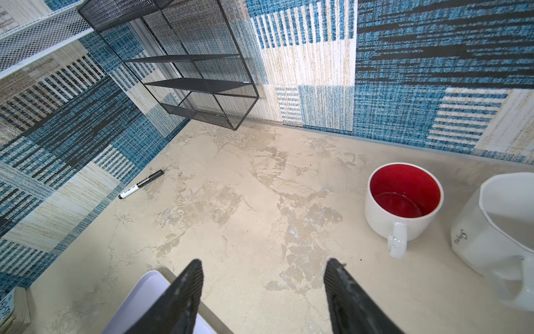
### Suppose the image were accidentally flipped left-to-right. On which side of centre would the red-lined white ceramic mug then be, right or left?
left

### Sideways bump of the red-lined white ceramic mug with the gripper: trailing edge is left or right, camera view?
left

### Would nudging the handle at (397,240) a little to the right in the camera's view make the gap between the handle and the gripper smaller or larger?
larger

